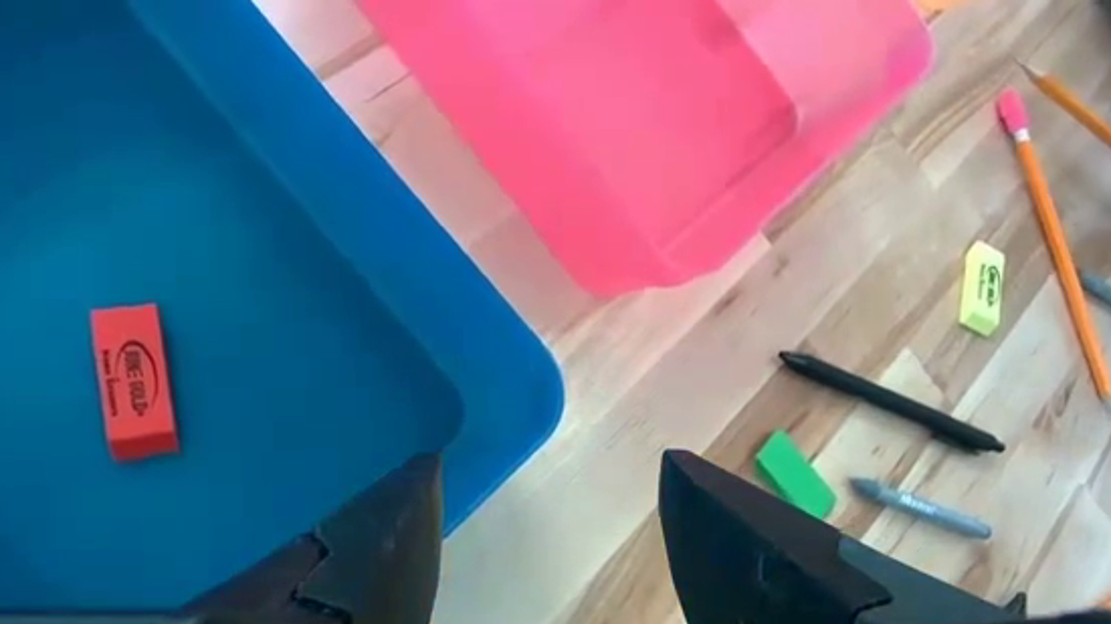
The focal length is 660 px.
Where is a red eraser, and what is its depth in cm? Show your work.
Location: (128, 354)
Opposite edges: (123, 308), (144, 458)
Apparent size = sqrt((144 - 123)^2 + (458 - 308)^2) = 151 px
Real size ≈ 5.1 cm
Distance = focal length * real size / apparent size = 660 * 5.1 / 151 = 22.3 cm
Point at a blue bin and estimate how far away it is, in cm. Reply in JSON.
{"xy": [116, 160], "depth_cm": 23.2}
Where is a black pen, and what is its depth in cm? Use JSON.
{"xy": [950, 431], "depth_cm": 33.3}
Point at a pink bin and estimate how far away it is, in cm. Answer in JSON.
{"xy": [653, 114], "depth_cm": 31.2}
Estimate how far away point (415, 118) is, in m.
0.274
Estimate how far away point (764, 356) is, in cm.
31.1
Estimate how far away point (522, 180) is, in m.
0.263
